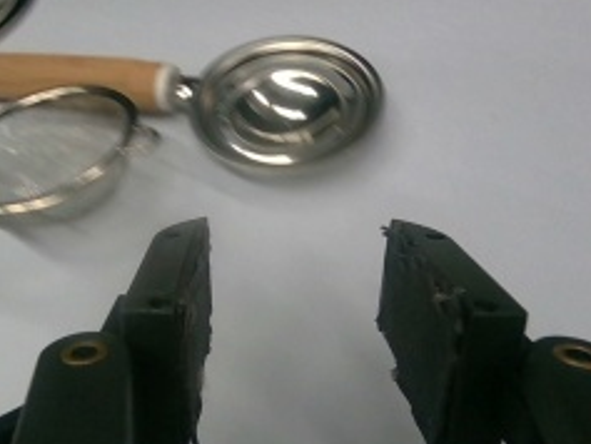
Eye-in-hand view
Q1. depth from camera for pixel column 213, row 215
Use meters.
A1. 0.19

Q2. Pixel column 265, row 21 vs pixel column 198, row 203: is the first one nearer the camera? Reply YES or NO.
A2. NO.

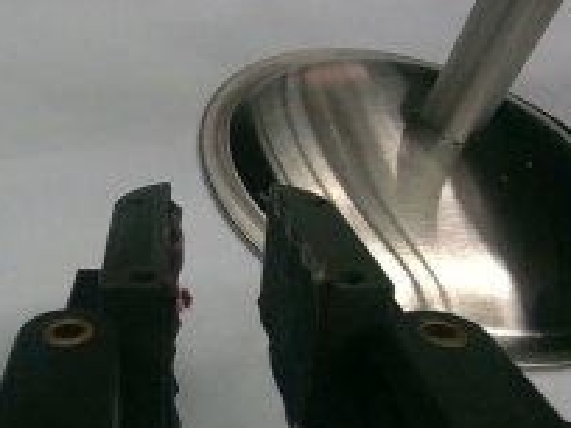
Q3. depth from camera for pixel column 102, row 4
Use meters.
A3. 0.25

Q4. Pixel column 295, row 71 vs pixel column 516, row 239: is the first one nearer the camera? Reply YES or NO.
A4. NO.

